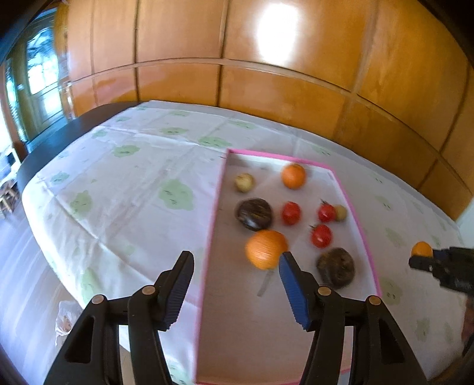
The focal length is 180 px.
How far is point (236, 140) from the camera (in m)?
0.357
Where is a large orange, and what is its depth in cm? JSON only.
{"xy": [265, 246], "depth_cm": 15.7}
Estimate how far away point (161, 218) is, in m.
0.213
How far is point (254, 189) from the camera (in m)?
0.259
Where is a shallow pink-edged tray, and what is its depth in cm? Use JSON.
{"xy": [252, 340], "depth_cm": 13.1}
